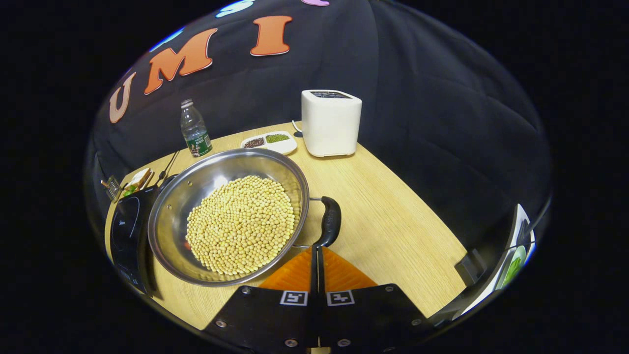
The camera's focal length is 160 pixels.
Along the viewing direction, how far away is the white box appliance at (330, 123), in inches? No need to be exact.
12 in
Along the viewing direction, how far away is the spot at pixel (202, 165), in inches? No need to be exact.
10 in
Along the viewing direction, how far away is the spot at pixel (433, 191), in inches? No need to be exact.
22 in
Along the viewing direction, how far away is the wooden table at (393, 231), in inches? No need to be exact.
8 in
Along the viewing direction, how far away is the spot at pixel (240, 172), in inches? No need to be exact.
11 in
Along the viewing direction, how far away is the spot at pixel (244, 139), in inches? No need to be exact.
18 in
